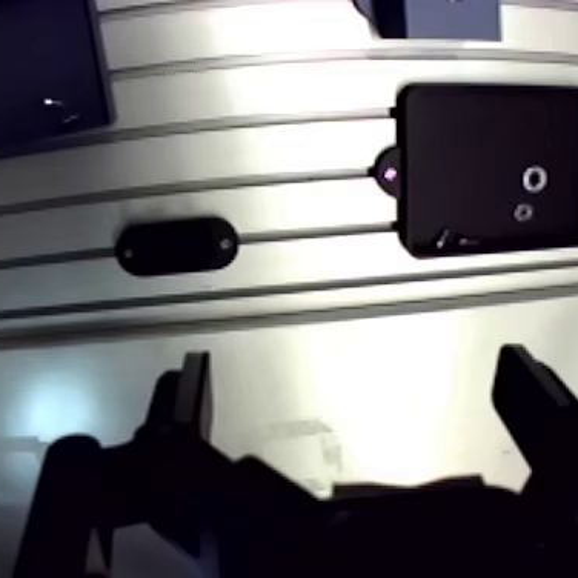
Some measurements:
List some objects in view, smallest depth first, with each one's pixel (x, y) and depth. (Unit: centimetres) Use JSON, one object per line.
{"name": "black oval plastic part", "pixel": [385, 171], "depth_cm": 47.3}
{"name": "silver metal ring", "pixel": [535, 179], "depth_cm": 48.2}
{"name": "black oval plastic part", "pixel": [209, 243], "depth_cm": 48.7}

